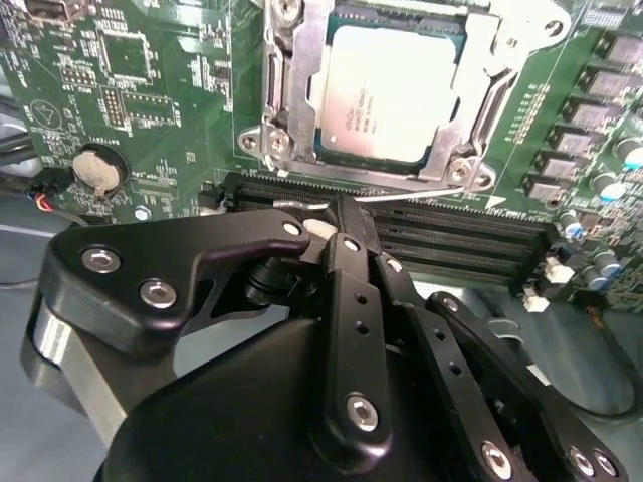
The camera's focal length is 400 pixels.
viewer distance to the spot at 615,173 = 6.0 inches
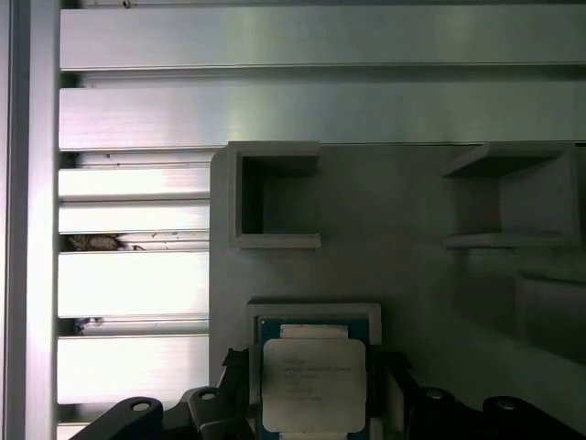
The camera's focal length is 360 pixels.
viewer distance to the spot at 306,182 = 6.6 inches
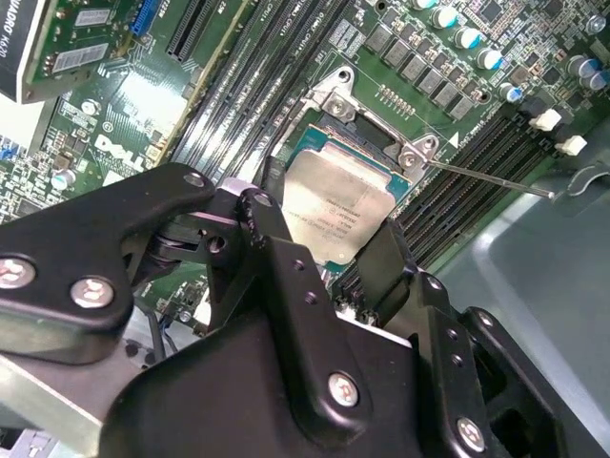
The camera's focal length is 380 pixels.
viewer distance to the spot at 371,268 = 5.6 inches
